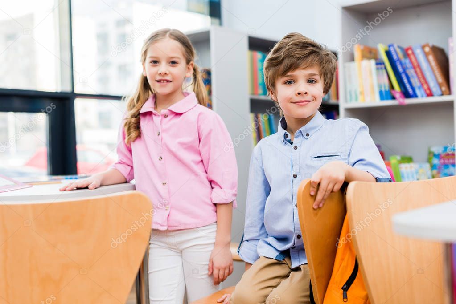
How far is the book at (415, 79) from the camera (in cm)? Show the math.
Edge pixels: (405, 58), (422, 97)
Actual size ≈ 22.7 cm
Apparent size = √((422 - 405)² + (97 - 58)²) = 43 px
Focal length ≈ 470 px
Distance = focal length × actual size / apparent size = 470 × 22.7 / 43 = 248.1 cm
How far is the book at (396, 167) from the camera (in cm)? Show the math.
Edge pixels: (400, 155), (400, 181)
Actual size ≈ 14.4 cm
Apparent size = 181 - 155 = 26 px
Distance = focal length × actual size / apparent size = 470 × 14.4 / 26 = 260.3 cm
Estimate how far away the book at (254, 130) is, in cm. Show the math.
Edge pixels: (252, 113), (256, 145)
Actual size ≈ 20.3 cm
Apparent size = √((256 - 252)² + (145 - 113)²) = 32 px
Distance = focal length × actual size / apparent size = 470 × 20.3 / 32 = 298.2 cm
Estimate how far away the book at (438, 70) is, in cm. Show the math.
Edge pixels: (427, 43), (450, 94)
Actual size ≈ 29.0 cm
Apparent size = √((450 - 427)² + (94 - 43)²) = 56 px
Distance = focal length × actual size / apparent size = 470 × 29.0 / 56 = 243.4 cm
